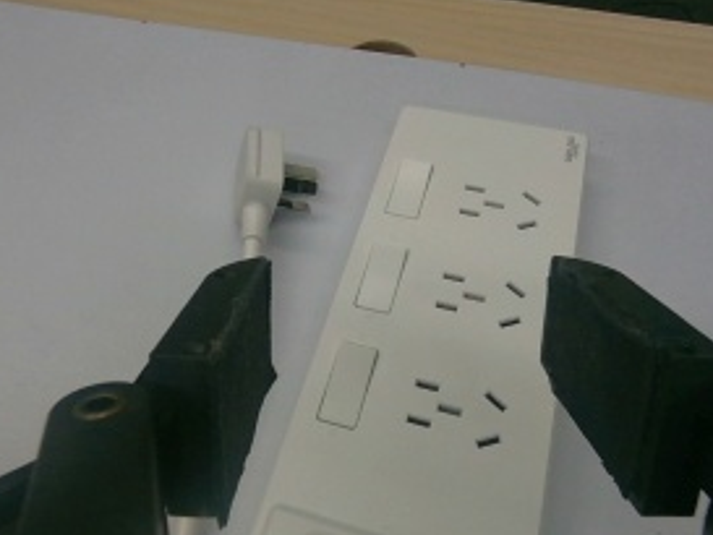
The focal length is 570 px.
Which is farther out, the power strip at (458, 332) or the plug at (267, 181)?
plug
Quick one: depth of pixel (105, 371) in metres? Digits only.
0.233
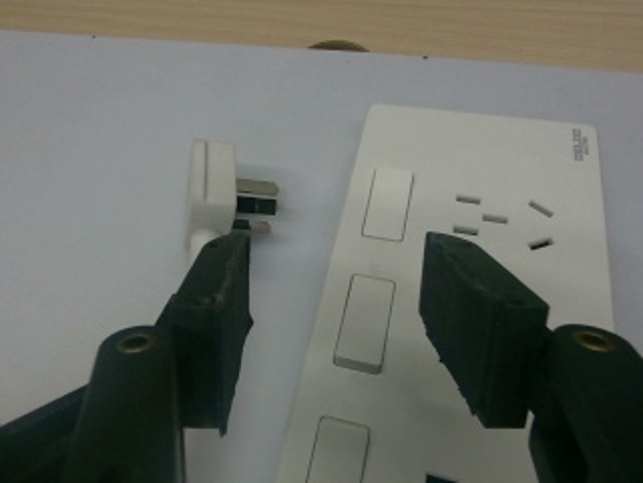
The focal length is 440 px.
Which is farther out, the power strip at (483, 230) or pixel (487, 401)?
power strip at (483, 230)
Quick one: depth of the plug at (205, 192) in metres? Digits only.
0.152
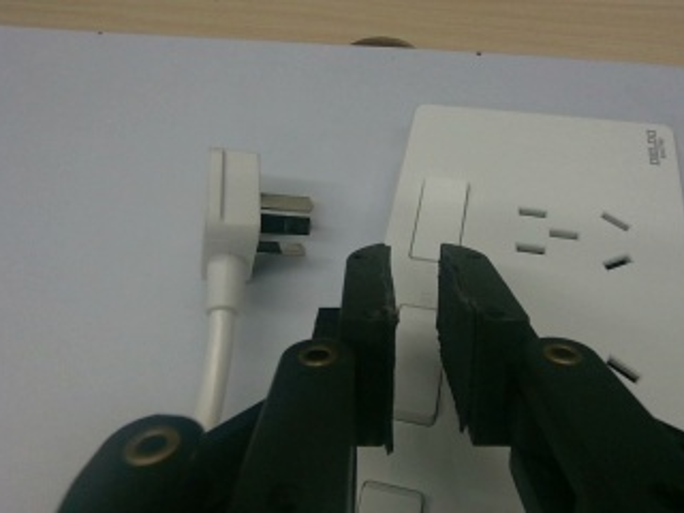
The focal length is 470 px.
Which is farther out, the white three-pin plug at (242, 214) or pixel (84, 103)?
pixel (84, 103)
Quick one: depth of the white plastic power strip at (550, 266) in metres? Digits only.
0.124
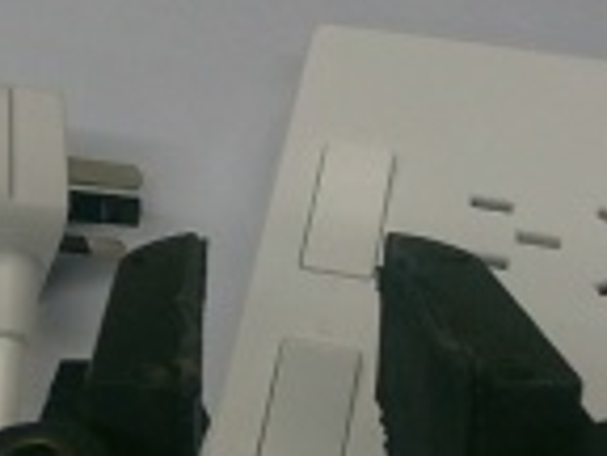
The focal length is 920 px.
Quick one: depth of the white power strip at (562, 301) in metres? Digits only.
0.168
